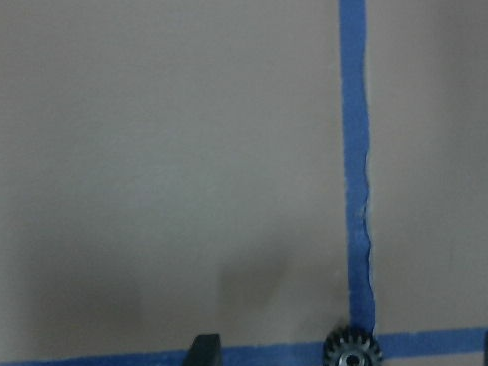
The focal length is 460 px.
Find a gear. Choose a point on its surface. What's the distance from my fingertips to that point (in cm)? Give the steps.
Where the fingertips would meet: pixel (350, 345), depth ≈ 16.0 cm
Gear: pixel (353, 356), depth ≈ 17.4 cm
Ahead = object depth - fingertip depth = 17.4 - 16.0 = 1.4 cm
Right of the fingertips ≈ 0.2 cm
Down from the fingertips ≈ 0.9 cm
Total distance = √(ahead² + right² + down²) = √(1.4² + 0.2² + 0.9²) = 1.7 cm
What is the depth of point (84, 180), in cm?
16.9
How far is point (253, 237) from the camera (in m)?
0.17
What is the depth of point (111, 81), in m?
0.17
